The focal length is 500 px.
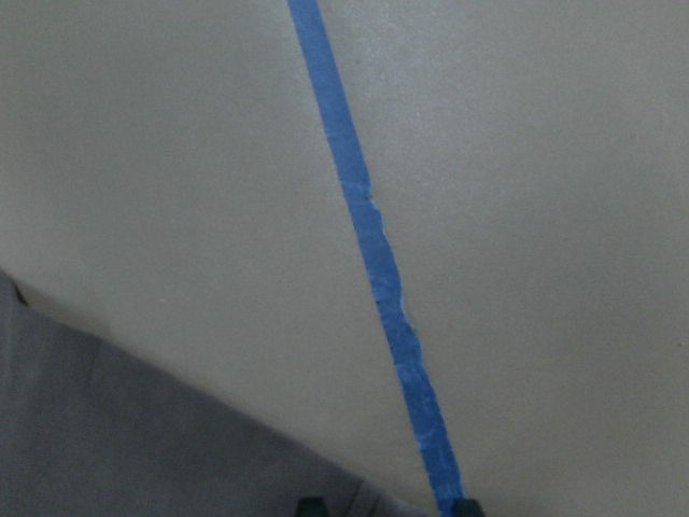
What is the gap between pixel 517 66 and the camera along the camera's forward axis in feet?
0.557

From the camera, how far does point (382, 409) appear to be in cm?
16.2

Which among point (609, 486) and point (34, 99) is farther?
point (34, 99)

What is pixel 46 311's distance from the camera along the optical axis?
17.8 cm

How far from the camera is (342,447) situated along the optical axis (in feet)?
0.532

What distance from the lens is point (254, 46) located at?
0.595 feet

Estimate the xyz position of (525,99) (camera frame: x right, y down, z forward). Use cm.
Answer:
(6.1, -5.3, 16.8)

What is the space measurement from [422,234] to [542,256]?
0.039 metres

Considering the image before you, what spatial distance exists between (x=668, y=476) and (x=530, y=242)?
0.082 metres

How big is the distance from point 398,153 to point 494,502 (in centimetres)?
11.7

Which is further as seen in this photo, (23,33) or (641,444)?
(23,33)

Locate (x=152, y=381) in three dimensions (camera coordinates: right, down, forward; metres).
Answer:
(-0.067, 0.043, 0.171)

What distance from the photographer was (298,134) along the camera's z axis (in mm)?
176

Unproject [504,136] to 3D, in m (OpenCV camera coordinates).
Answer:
(0.053, -0.041, 0.168)

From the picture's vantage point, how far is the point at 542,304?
160 mm

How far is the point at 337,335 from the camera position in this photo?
6.55 inches

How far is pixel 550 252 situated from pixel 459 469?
0.246 ft

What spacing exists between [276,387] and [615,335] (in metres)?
0.110

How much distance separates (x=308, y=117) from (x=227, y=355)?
0.087 meters

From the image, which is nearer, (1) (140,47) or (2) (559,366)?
(2) (559,366)

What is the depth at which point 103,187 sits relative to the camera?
0.182 m
